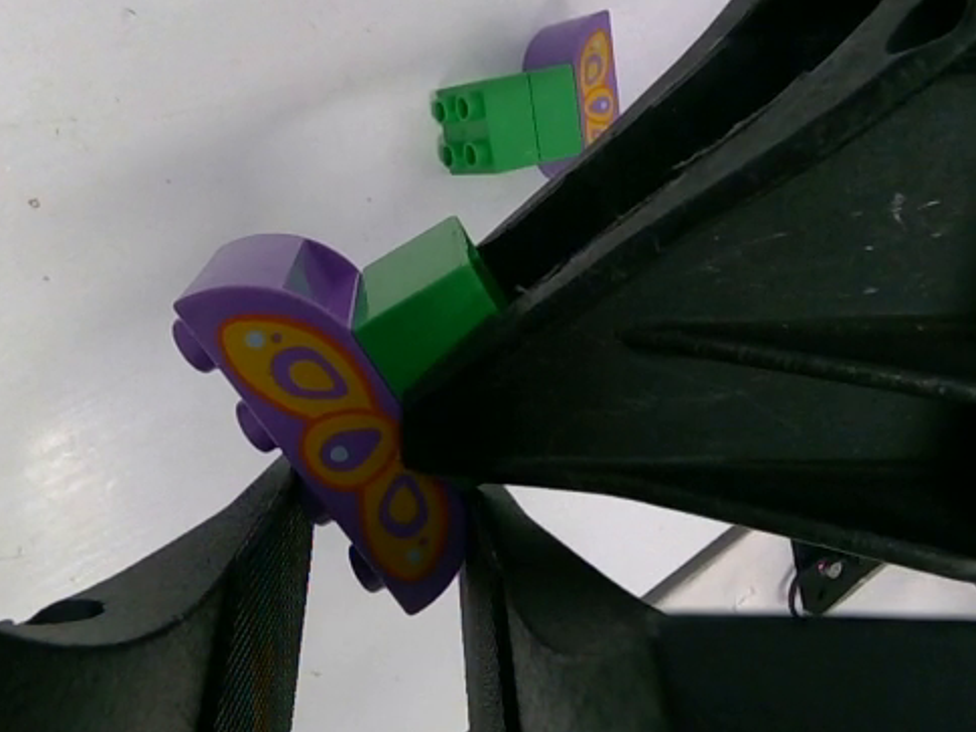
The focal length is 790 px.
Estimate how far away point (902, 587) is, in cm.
53.0
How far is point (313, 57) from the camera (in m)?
0.265
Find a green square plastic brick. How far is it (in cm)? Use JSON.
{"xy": [424, 299], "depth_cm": 11.0}
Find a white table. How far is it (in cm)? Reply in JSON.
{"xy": [17, 182], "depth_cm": 23.2}
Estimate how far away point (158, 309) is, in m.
0.258
